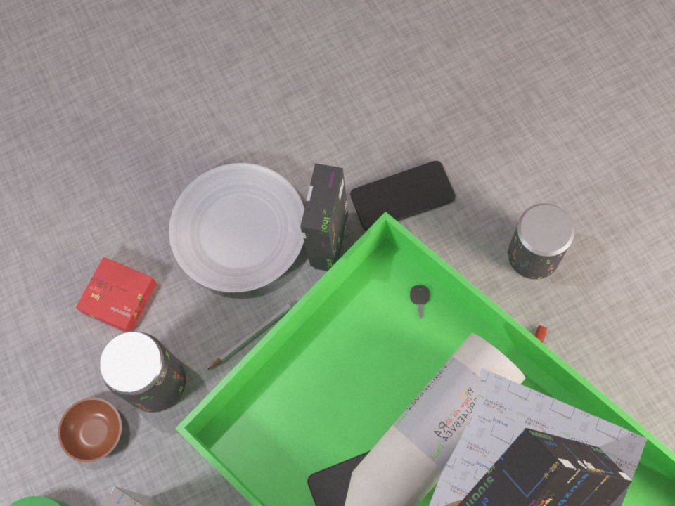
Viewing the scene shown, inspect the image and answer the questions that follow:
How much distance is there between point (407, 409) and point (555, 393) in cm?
21.8

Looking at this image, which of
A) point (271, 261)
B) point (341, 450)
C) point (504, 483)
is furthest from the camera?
point (271, 261)

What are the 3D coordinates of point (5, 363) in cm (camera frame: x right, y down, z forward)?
(-46.8, 15.6, 127.5)

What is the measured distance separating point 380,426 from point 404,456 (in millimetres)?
118

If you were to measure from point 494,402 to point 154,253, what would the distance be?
538mm

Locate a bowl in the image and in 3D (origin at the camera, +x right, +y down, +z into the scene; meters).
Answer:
[89, 429], at (-0.338, 0.241, 1.234)

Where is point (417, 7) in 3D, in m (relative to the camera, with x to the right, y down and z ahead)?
(0.126, -0.388, 1.430)

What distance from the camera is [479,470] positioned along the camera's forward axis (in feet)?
3.581

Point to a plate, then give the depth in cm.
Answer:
[237, 227], 132.0 cm

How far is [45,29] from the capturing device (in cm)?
145.3

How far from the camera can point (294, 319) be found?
1217 millimetres

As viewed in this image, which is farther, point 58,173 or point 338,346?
point 58,173

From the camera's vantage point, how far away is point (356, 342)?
1256 mm

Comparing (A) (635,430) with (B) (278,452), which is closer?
(A) (635,430)

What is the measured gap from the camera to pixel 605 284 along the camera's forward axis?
1267mm

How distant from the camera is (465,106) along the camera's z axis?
4.492ft

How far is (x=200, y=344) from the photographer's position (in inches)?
49.99

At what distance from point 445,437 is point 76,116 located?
75.0 centimetres

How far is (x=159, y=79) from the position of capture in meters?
1.412
